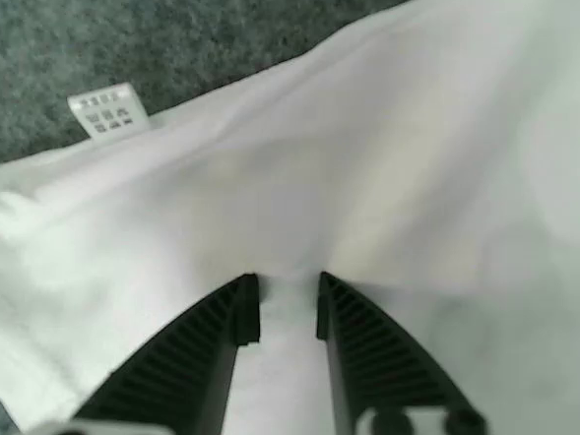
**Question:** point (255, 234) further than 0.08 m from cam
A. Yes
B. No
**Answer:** A

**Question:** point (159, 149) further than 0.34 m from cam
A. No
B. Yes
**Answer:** A

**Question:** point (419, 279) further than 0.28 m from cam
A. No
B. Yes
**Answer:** A

